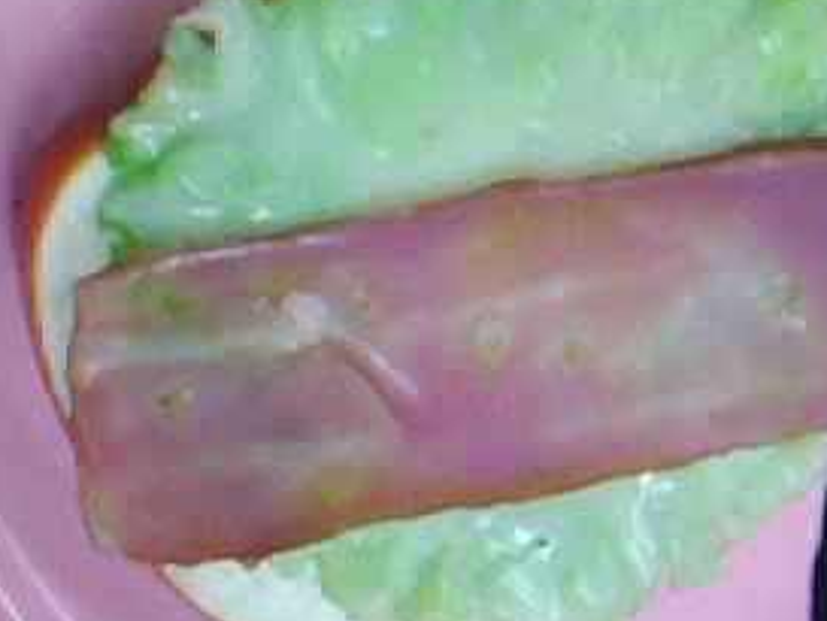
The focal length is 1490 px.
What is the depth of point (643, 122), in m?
0.211
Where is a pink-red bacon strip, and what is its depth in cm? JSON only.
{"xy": [531, 337], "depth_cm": 20.6}
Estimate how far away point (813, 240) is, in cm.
20.9
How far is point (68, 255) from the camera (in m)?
0.210
